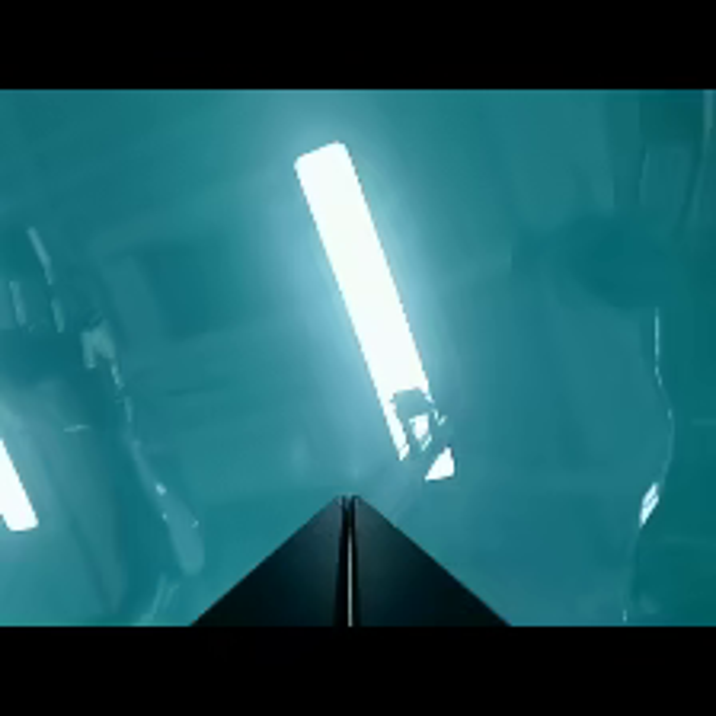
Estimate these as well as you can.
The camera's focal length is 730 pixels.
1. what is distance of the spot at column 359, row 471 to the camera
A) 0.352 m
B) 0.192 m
A
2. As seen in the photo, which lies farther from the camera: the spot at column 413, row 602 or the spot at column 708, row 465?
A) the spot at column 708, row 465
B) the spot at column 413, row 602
A
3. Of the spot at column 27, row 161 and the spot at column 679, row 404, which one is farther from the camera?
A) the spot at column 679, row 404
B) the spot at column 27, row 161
B
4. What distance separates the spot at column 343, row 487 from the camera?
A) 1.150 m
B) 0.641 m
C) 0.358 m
C
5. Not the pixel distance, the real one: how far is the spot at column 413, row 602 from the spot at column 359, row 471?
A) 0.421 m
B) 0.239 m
B
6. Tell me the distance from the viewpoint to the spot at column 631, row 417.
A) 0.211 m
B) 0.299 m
B
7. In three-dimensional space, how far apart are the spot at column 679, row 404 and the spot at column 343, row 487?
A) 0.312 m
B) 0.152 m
B
